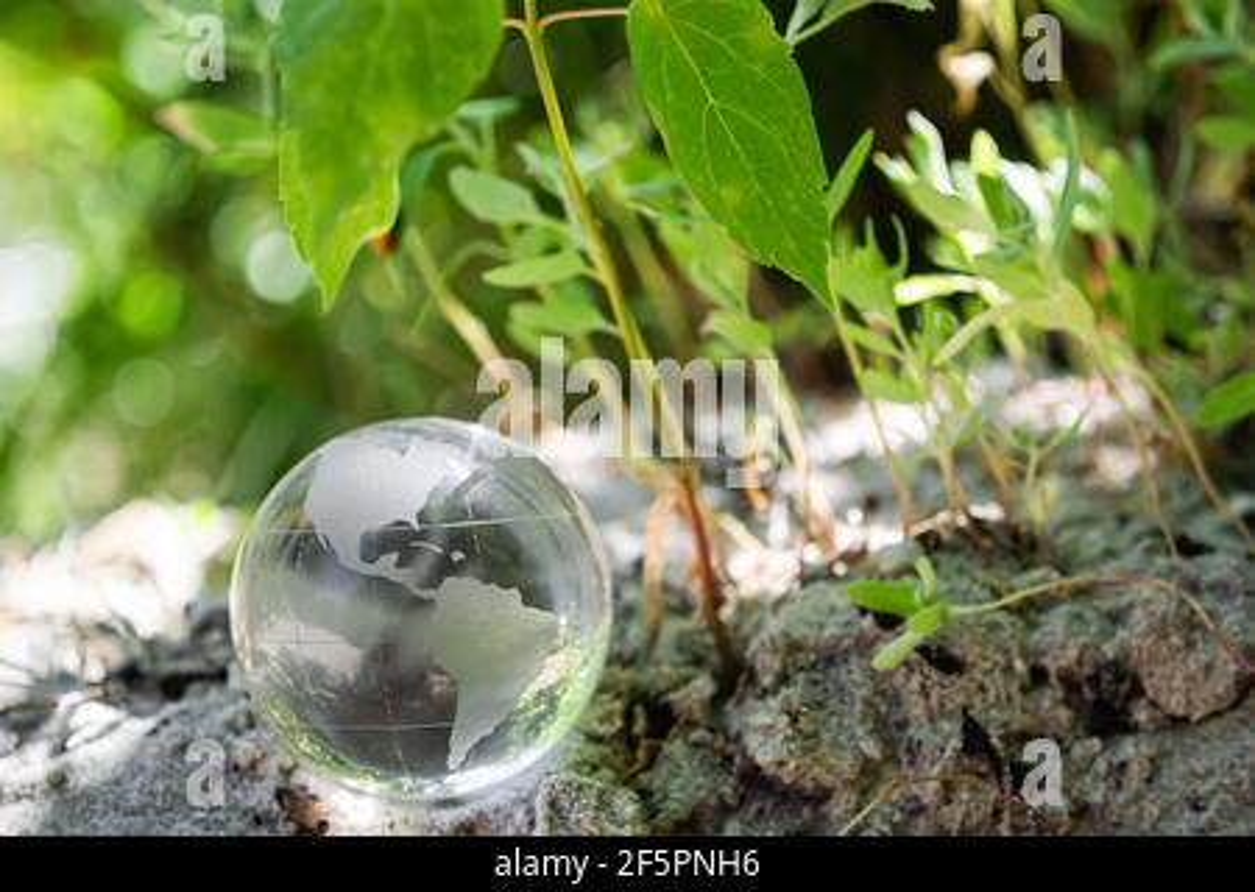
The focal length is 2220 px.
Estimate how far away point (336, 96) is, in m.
0.308
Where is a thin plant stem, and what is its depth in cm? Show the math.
Pixel: (877, 425)
Edges: (835, 296), (910, 536)
Span in the image = √((910 - 835)² + (536 - 296)²) = 251 px
Physical span ≈ 4.8 cm
Distance = focal length · physical span / span in the image = 2220 · 4.8 / 251 = 42.5 cm
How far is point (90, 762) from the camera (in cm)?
41.2
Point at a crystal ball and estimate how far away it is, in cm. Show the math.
Pixel: (422, 609)
Edges: (397, 422), (442, 801)
Span in the image = √((442 - 397)² + (801 - 422)²) = 382 px
Physical span ≈ 6.3 cm
Distance = focal length · physical span / span in the image = 2220 · 6.3 / 382 = 36.6 cm
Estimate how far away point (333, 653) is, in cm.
36.4
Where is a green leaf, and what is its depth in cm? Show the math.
Pixel: (1069, 190)
Edges: (1061, 257), (1075, 118)
Span in the image = √((1075 - 1061)² + (257 - 118)²) = 140 px
Physical span ≈ 2.4 cm
Distance = focal length · physical span / span in the image = 2220 · 2.4 / 140 = 38.1 cm
